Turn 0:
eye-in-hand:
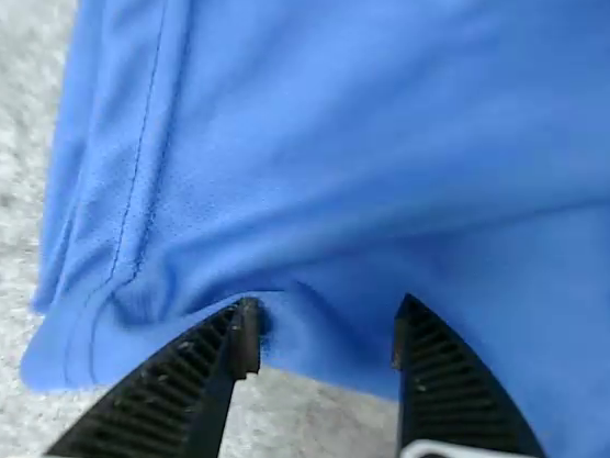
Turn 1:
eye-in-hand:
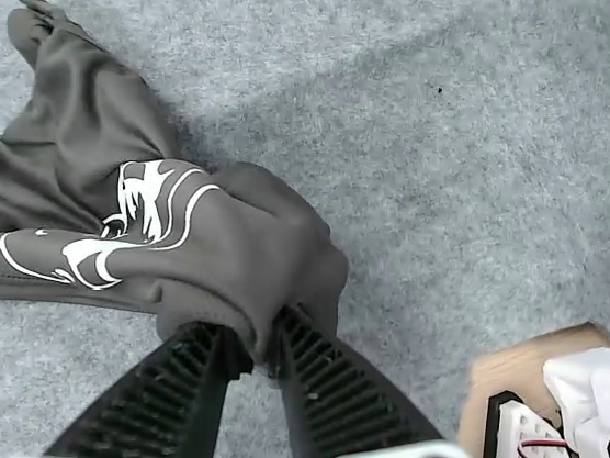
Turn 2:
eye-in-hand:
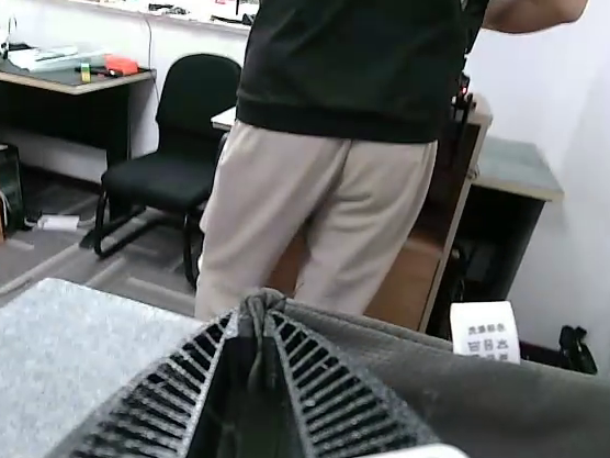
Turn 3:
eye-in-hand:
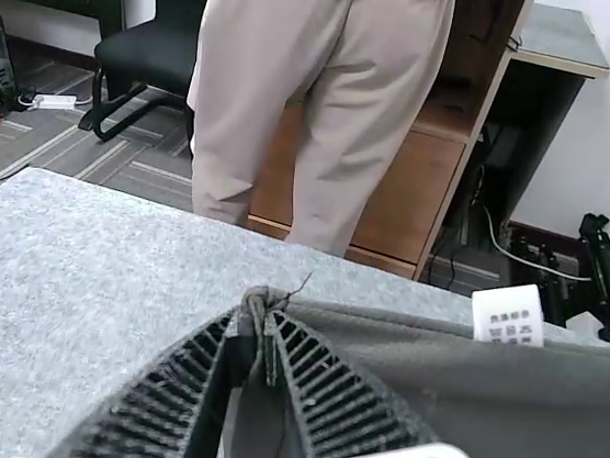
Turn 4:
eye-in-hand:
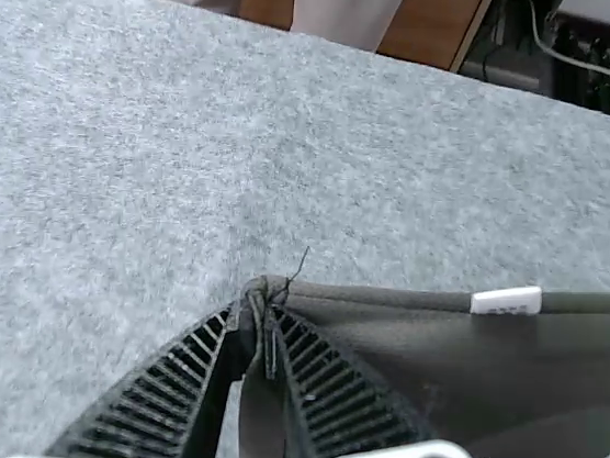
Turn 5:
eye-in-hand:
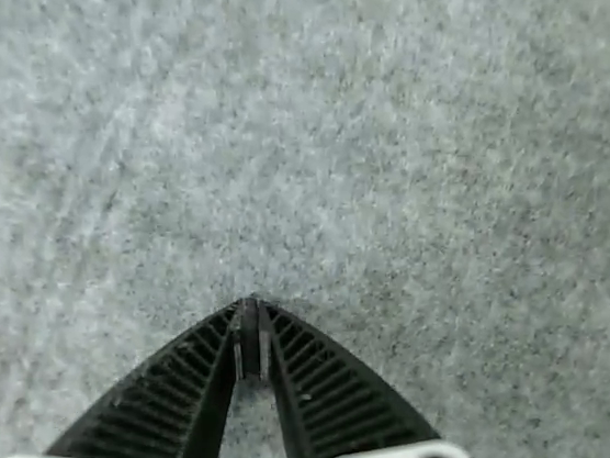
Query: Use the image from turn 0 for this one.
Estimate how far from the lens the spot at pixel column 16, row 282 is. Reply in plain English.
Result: 130 mm from the camera.
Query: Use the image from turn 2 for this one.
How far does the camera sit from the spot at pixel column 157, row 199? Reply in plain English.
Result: I'd estimate 1639 mm.
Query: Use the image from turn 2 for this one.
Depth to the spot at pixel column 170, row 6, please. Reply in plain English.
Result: That's 1921 mm.
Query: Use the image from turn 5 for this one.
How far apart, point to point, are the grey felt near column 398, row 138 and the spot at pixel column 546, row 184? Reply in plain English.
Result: approx 37 mm
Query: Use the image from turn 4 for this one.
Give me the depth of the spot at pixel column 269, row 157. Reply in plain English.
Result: Estimated at 301 mm.
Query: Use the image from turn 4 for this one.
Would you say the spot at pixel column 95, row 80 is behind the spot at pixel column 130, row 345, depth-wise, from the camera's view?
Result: Yes
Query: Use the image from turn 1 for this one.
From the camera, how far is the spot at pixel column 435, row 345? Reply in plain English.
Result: That's 308 mm.
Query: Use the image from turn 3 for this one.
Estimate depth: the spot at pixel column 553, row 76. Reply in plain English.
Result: It's about 1171 mm away.
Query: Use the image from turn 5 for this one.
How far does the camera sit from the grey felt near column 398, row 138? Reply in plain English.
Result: I'd say 121 mm.
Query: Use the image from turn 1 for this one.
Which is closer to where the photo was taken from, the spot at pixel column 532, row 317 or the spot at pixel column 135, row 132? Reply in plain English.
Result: Going with the spot at pixel column 135, row 132.
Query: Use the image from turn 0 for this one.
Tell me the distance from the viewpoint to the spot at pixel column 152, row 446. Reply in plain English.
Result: That's 81 mm.
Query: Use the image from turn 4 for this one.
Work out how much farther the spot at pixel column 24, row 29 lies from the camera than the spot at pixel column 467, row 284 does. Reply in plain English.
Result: Just about 79 mm.
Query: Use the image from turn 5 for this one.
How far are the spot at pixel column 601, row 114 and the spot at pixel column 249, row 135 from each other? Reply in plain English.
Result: My estimate is 84 mm.
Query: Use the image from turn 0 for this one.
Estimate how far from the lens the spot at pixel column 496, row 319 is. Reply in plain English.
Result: Roughly 131 mm from the viewpoint.
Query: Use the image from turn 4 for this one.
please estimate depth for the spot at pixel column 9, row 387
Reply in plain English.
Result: It's 225 mm away.
